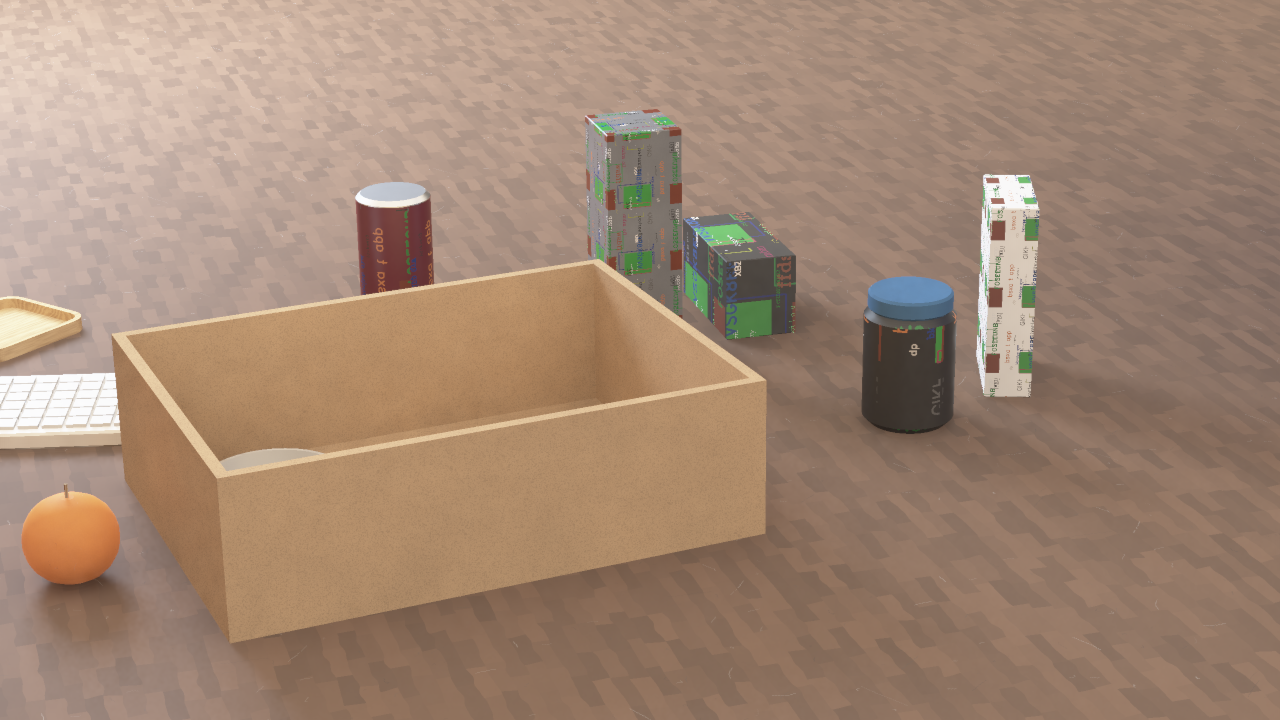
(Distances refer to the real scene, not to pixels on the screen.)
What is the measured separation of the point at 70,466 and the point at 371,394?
0.24m

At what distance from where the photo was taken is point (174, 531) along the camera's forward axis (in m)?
1.76

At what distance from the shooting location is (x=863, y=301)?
2269 millimetres

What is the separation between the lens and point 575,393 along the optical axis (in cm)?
203.7

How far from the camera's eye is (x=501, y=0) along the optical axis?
135.68 inches

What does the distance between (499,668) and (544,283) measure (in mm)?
461

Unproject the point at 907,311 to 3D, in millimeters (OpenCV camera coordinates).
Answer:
(209, -38, 1935)

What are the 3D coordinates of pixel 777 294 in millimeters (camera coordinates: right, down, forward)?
(121, -58, 2177)

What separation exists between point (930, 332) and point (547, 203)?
2.341 ft

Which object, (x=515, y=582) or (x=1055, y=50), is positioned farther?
(x=1055, y=50)

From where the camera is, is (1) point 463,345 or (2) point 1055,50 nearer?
(1) point 463,345

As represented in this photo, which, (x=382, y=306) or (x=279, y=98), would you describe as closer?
(x=382, y=306)

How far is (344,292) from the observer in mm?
2308

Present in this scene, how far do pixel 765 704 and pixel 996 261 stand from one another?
0.57m

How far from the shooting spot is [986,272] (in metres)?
2.03

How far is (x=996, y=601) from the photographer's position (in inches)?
66.79

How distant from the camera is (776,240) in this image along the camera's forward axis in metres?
2.21

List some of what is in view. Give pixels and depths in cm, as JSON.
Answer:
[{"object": "jar", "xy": [909, 355], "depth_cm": 194.5}, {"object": "box", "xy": [739, 275], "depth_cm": 216.0}]
